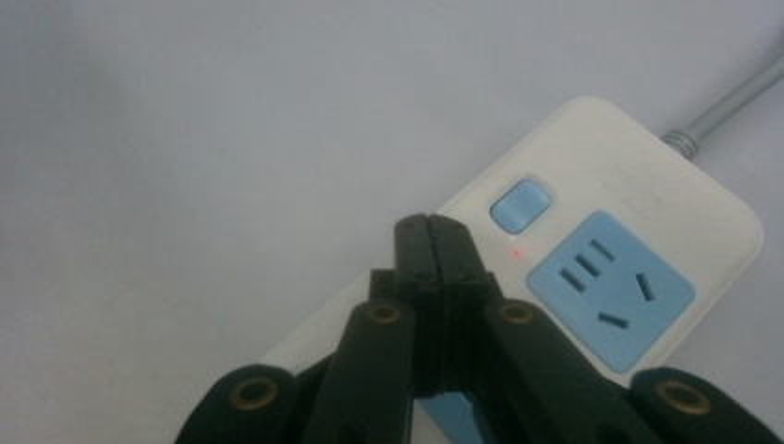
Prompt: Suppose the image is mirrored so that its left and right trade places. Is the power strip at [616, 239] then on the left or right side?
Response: Left

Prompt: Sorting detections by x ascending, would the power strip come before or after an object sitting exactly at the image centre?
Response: After

